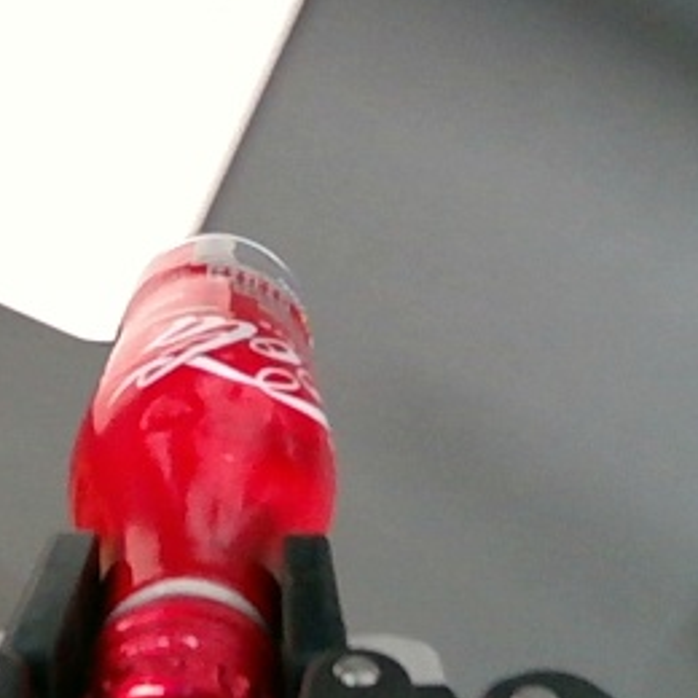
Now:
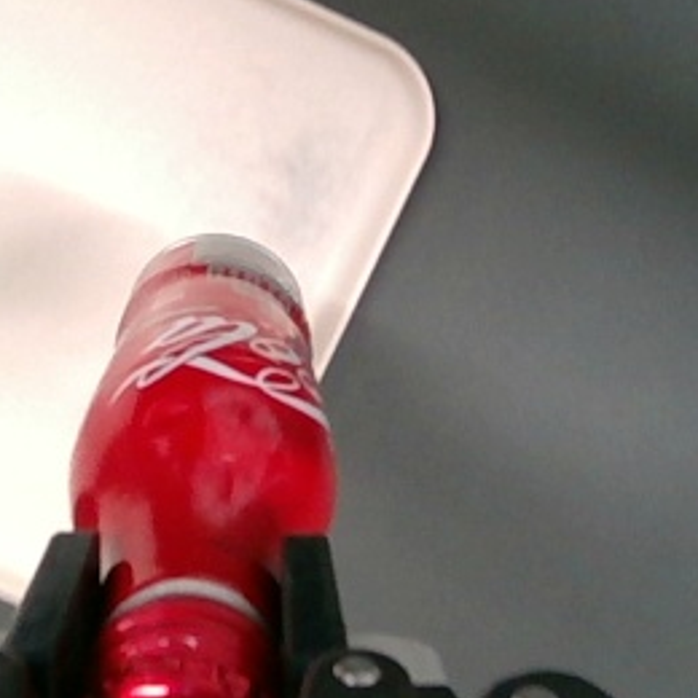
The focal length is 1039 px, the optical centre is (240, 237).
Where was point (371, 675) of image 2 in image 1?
on the gripper
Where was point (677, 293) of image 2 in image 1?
[515, 78]
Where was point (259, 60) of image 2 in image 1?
out of view
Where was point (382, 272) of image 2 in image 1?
[286, 58]
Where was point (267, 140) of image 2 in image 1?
out of view
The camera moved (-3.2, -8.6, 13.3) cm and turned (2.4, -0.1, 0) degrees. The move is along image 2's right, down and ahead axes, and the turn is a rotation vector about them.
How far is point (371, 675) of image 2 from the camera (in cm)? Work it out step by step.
Match in image 1: it moves with the camera, so can't triangulate
Estimated depth ≈ 10.6 cm
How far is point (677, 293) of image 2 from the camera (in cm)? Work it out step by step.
Match in image 1: (515, 78)
Lens distortion: small
Corrected for the turn = (515, 78) rotated by (-2.4, 0.1, 0) degrees = (515, 122)
Disparity in y = 122 - 293 = -171 px
Pixels from centre = 122 - 237 = -115 px
Depth = (focal length × move down - pixels from centre × move ahead) / disparity = (1039 × (-8.6) - (-115) × 13.3) / (-171) = (-8935.4 - (-1529.5)) / (-171) = -7405.9 / (-171) = 43.3 cm
